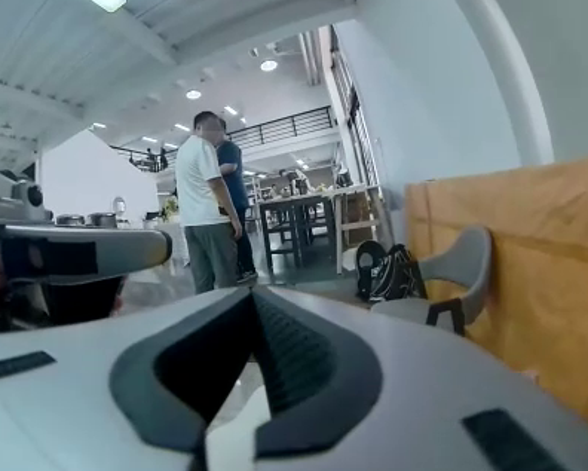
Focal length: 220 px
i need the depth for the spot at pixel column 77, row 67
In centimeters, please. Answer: around 126.2 centimeters
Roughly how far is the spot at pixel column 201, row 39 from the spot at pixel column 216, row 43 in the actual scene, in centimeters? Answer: around 20.7 centimeters
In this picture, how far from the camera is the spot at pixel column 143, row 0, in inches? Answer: around 34.9 inches
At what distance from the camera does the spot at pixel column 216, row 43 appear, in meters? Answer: around 1.586 meters
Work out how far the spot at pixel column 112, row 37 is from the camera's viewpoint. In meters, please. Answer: around 1.114 meters
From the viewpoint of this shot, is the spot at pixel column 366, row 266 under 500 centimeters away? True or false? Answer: true
